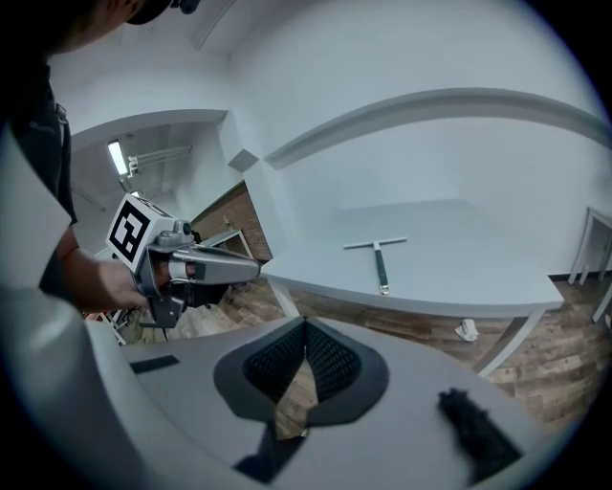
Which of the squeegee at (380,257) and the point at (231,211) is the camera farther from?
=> point at (231,211)
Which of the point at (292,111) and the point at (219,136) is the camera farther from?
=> point at (219,136)
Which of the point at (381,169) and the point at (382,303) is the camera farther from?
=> point at (381,169)
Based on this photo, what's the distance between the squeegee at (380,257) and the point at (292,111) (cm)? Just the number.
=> 137.1
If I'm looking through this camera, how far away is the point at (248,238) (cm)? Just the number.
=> 268.1
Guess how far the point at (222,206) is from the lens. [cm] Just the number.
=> 269.7
